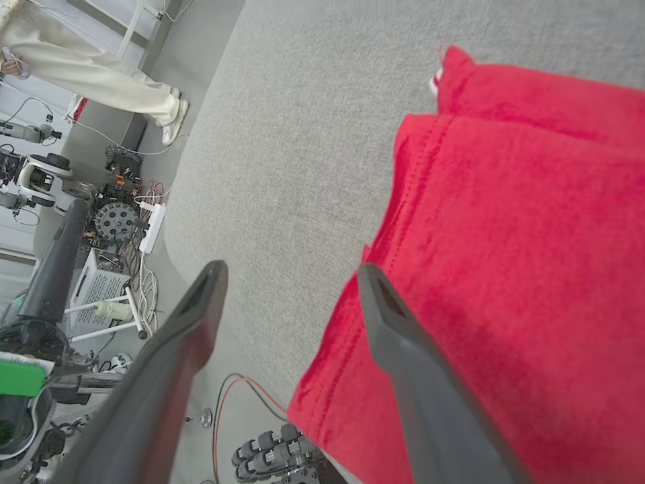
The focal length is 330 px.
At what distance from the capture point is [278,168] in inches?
10.76

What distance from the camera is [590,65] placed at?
136 millimetres

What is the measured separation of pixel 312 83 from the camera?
26.6 centimetres

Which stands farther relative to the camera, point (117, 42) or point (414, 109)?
point (117, 42)

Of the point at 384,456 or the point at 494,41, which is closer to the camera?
the point at 384,456

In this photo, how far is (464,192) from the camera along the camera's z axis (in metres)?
0.128

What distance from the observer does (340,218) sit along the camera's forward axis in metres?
0.213

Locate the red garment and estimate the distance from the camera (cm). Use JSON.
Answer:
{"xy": [524, 235], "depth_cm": 11.8}

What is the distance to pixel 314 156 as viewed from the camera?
24.2cm

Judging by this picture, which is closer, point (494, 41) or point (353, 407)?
point (353, 407)

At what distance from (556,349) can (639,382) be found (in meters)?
0.020

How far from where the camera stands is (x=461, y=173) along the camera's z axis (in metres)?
0.128

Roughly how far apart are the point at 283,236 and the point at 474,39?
0.166 metres

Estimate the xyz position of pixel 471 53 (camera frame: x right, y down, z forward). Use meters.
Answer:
(0.075, -0.095, 0.174)

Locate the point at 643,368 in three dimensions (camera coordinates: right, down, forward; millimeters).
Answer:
(88, 35, 97)

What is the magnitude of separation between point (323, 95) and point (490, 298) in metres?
0.194

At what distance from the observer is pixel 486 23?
0.566ft

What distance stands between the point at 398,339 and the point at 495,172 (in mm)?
77
